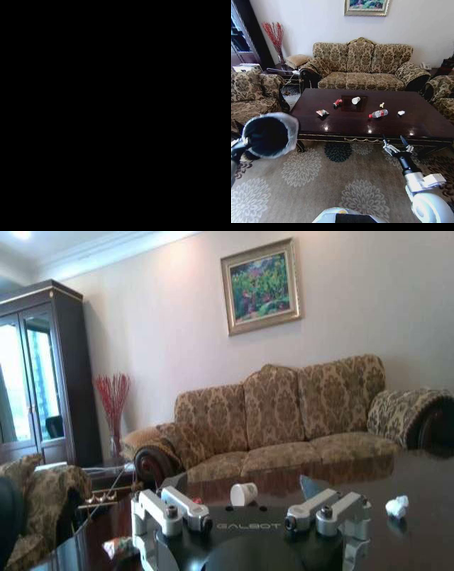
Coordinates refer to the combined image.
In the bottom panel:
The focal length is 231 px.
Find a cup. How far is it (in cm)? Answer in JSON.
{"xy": [243, 494], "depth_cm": 87.7}
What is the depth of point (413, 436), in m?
1.474
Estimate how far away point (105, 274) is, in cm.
286.8
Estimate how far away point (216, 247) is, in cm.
262.0
